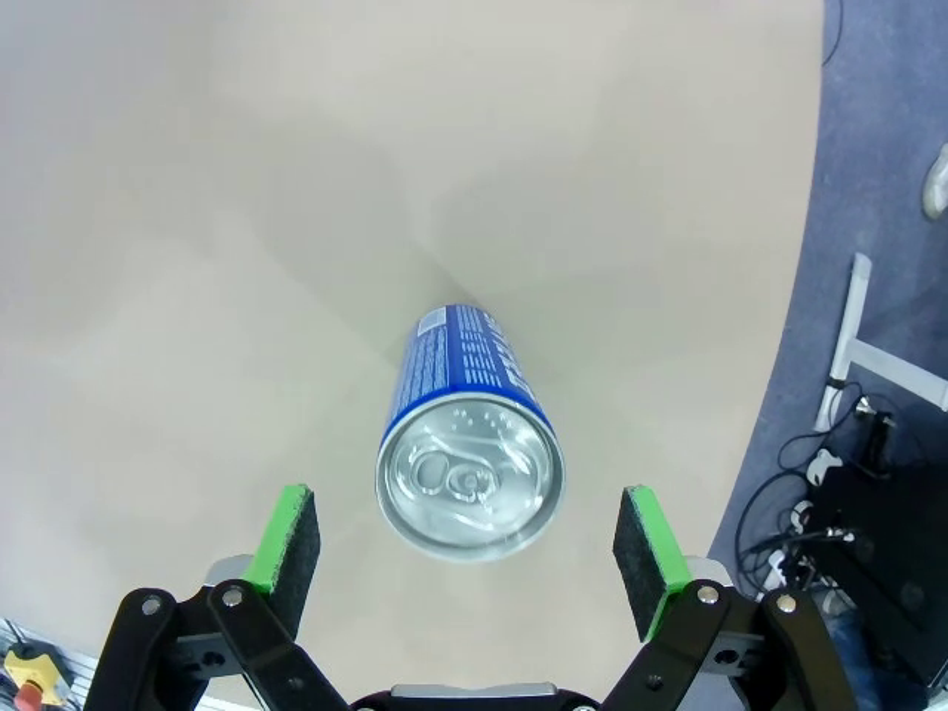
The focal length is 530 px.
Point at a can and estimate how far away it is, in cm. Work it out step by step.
Position in the image: (468, 467)
Endpoints: (390, 414), (562, 459)
Size in the image = √((562 - 390)² + (459 - 414)²) = 178 px
Actual size ≈ 4.8 cm
Distance = focal length × actual size / size in the image = 530 × 4.8 / 178 = 14.3 cm
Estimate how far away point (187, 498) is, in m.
0.284
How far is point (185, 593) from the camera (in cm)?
30.4
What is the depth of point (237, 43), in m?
0.218
